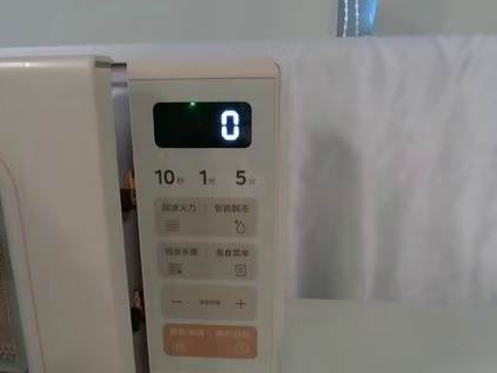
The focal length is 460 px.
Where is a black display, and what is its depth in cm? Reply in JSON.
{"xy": [183, 124], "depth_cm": 24.7}
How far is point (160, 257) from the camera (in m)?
0.272
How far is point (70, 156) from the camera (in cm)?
18.4
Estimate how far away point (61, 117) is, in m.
0.178
